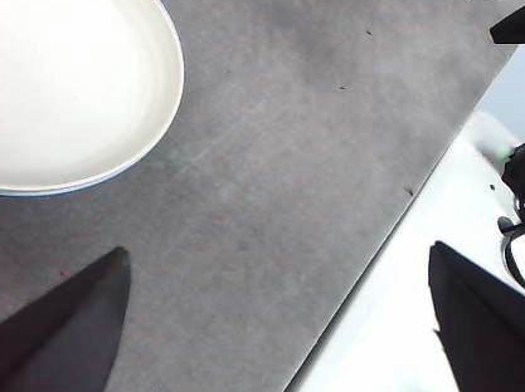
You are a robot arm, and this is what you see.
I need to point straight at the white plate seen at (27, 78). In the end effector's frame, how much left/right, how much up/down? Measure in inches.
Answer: left: 6.3 / down: 1.1
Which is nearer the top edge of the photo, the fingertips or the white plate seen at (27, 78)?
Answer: the white plate seen at (27, 78)
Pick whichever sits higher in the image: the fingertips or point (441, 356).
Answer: the fingertips
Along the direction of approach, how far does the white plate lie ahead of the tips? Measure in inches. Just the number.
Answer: 9.6
